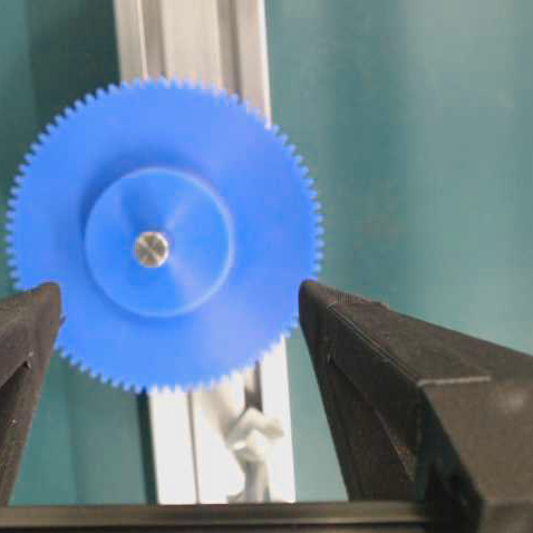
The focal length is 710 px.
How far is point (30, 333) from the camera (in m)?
0.142
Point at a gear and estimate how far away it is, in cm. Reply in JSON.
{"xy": [167, 209], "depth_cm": 25.0}
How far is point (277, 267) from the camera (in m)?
0.257
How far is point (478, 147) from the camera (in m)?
0.287
